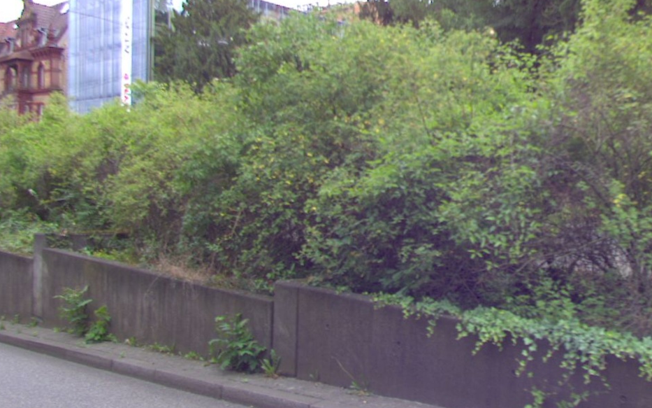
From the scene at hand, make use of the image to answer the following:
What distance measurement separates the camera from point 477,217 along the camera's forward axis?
5.21m

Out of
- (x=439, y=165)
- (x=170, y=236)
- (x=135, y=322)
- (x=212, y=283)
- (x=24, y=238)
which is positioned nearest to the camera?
(x=439, y=165)

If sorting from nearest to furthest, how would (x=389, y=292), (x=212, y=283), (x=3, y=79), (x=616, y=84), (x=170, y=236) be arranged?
(x=616, y=84) < (x=389, y=292) < (x=212, y=283) < (x=170, y=236) < (x=3, y=79)

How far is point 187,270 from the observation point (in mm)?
9008

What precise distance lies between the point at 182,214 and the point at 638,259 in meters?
6.15

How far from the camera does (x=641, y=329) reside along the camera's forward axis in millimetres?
4738

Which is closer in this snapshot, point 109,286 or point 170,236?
point 109,286

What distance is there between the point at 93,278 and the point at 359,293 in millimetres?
5195

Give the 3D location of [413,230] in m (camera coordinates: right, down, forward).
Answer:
(0.77, 0.23, 6.09)

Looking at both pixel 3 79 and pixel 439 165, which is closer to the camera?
pixel 439 165

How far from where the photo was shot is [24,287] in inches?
470

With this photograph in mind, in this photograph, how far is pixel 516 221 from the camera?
5.29 meters

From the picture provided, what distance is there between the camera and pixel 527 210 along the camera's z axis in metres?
4.94

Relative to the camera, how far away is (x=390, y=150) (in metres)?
6.64

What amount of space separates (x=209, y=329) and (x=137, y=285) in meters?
1.64

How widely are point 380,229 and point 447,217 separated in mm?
1435

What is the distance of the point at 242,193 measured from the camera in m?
7.70

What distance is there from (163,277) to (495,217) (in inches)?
174

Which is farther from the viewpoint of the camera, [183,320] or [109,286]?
[109,286]

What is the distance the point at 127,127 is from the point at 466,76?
22.9ft

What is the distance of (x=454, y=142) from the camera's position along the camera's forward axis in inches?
237

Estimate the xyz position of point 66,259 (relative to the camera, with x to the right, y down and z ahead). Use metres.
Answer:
(-3.66, 0.79, 10.79)

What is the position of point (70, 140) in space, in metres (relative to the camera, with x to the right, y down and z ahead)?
(-4.28, -1.05, 12.96)
